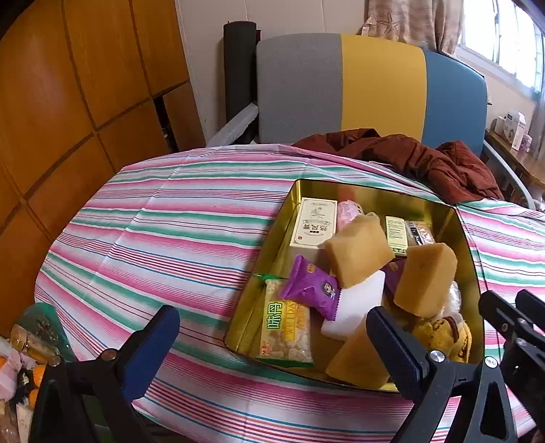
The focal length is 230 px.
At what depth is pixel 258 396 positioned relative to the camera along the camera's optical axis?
180 millimetres

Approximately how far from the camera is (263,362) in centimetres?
17.9

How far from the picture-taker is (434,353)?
59mm

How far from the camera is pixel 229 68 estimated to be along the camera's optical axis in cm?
92.2

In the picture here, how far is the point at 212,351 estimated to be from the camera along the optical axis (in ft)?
0.723

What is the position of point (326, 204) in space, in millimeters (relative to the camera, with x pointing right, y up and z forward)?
(74, 24, 304)

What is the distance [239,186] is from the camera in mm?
452

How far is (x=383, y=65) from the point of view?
0.683m

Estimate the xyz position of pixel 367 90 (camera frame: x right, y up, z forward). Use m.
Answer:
(0.390, 0.556, 0.765)

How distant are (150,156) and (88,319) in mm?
888

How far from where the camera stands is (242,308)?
0.717 ft

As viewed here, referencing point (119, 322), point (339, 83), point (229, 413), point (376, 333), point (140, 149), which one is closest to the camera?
point (376, 333)

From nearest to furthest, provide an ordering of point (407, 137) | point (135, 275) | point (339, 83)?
1. point (135, 275)
2. point (407, 137)
3. point (339, 83)

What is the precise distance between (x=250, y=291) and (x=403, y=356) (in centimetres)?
18.8

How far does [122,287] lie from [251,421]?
0.282 meters

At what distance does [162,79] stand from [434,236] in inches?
50.72

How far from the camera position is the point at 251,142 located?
1075mm

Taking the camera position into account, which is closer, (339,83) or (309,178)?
(309,178)

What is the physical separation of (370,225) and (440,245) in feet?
0.272

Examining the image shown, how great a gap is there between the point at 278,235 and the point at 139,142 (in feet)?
3.002

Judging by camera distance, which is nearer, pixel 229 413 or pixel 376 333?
pixel 376 333

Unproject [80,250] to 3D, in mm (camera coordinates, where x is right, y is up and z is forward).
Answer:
(-451, -55, 379)

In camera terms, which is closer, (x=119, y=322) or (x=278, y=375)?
(x=278, y=375)
